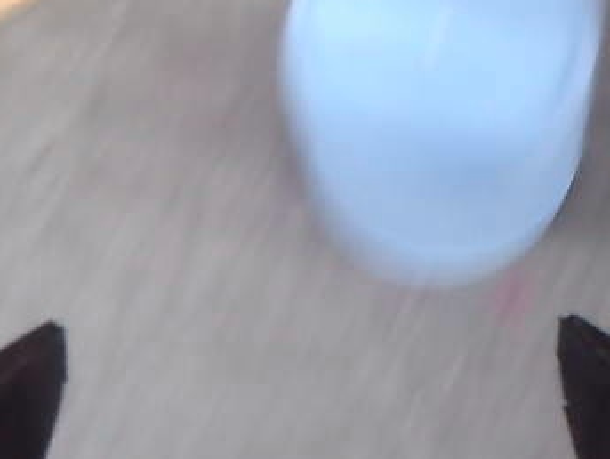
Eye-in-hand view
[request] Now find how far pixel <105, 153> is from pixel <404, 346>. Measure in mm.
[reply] The distance is about 115 mm.
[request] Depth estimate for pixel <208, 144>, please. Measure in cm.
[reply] 26.1 cm.
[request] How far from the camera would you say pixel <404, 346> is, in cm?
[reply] 24.7 cm.
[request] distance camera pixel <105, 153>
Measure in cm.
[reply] Roughly 26.7 cm from the viewpoint.
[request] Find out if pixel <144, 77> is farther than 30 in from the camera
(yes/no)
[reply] no
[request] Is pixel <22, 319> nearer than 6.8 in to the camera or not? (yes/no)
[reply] no
